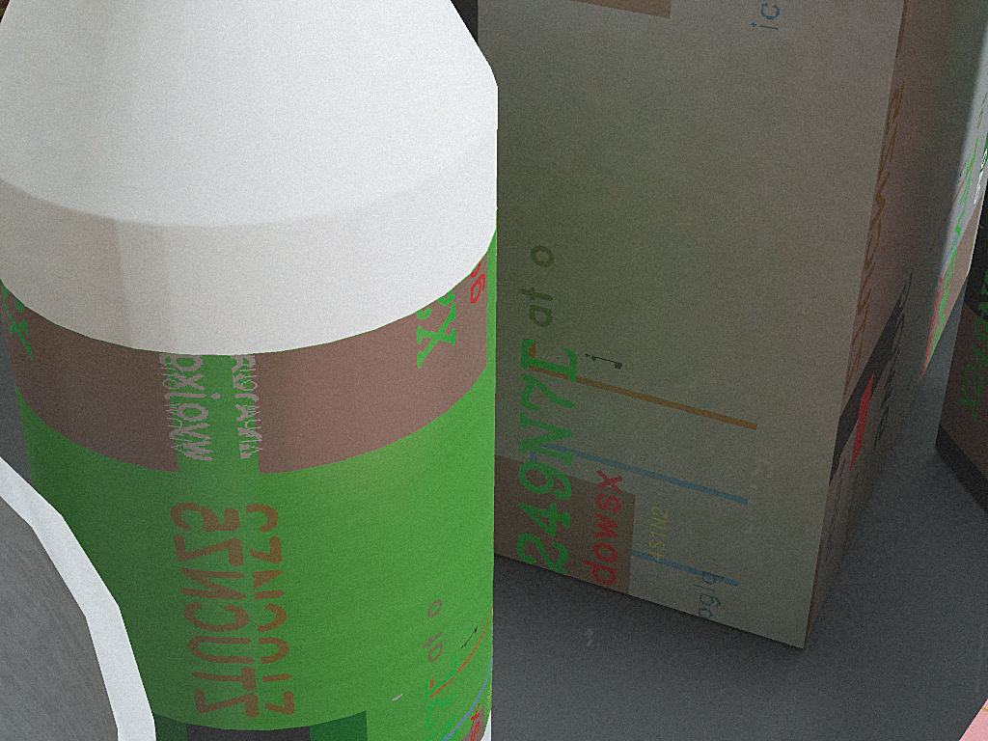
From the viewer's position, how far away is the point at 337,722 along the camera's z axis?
216 mm

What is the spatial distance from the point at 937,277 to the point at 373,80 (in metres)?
0.179

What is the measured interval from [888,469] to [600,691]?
0.269ft

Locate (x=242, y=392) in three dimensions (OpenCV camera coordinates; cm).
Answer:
(-2.7, 0.2, 18.4)

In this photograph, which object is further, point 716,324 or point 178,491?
point 716,324

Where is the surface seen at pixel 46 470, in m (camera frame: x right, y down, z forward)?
(-0.054, 0.012, 0.204)

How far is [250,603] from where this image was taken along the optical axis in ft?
0.662

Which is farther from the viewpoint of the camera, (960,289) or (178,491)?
(960,289)

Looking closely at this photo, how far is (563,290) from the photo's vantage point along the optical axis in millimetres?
263

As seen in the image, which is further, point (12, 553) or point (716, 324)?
point (716, 324)

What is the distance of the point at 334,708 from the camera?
0.214m

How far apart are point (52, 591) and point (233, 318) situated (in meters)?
0.035

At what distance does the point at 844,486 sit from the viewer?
279 millimetres

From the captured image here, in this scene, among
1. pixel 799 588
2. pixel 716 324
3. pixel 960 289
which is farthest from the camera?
pixel 960 289

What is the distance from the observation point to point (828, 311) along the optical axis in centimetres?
24.5

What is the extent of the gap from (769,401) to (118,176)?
12.0 centimetres

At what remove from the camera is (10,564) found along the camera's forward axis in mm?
169

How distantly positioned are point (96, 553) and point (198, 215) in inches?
2.09

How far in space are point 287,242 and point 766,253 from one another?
92 millimetres

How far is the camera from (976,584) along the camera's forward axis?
296 millimetres

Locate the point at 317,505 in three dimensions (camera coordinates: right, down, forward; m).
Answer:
(-0.020, 0.016, 0.195)

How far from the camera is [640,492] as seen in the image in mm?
278

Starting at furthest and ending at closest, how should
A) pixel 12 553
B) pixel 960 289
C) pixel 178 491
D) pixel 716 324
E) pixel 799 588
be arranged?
1. pixel 960 289
2. pixel 799 588
3. pixel 716 324
4. pixel 178 491
5. pixel 12 553
